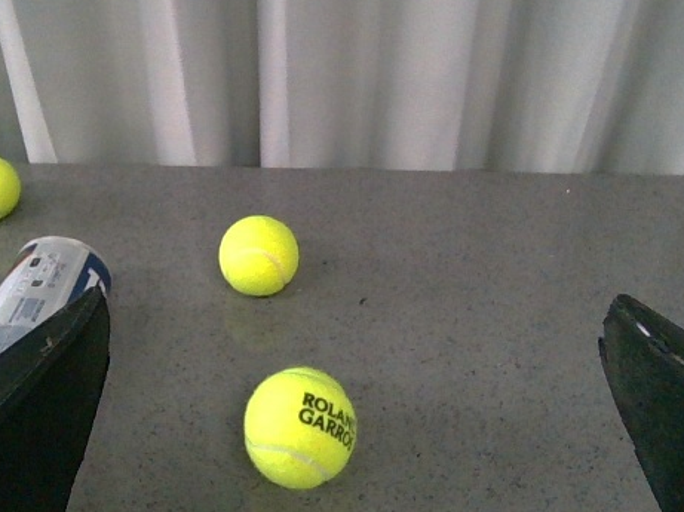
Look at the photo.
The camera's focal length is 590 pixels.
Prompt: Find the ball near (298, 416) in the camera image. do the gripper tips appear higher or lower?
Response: higher

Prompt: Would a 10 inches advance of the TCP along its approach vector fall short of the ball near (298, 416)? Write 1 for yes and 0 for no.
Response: 0

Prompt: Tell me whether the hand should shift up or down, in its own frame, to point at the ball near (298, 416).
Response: down

